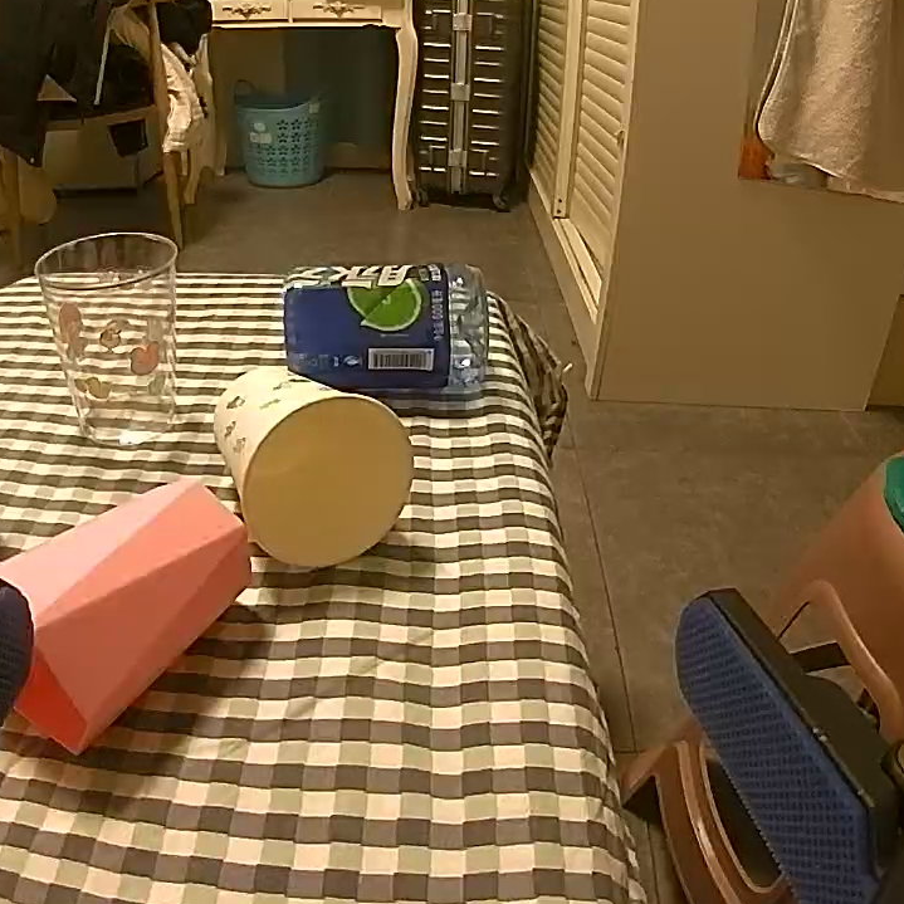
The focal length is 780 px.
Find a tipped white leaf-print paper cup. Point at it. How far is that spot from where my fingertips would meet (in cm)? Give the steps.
Where the fingertips would meet: at (365, 577), depth ≈ 12.9 cm
Tipped white leaf-print paper cup: at (313, 464), depth ≈ 28.5 cm
Forward = object depth − fingertip depth = 28.5 − 12.9 = 15.6 cm
Right of the fingertips ≈ -1.8 cm
Down from the fingertips ≈ 0.1 cm
Total distance = √(forward² + right² + down²) = √(15.6² + (-1.8)² + 0.1²) = 15.7 cm
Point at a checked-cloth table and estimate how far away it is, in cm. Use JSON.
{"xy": [307, 777], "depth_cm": 21.6}
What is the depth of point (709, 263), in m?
1.22
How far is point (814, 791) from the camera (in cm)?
6.4
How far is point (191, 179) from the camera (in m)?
2.30
